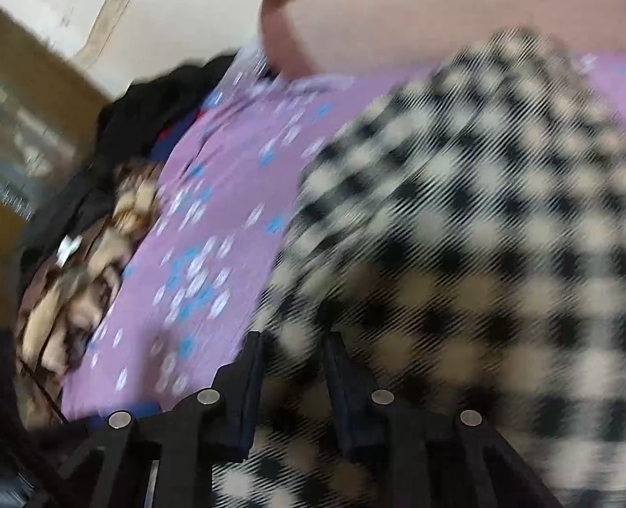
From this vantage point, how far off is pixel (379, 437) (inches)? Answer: 2.6 in.
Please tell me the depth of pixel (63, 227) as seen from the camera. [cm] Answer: 39.9 cm.
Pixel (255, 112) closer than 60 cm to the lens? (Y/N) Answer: Y.
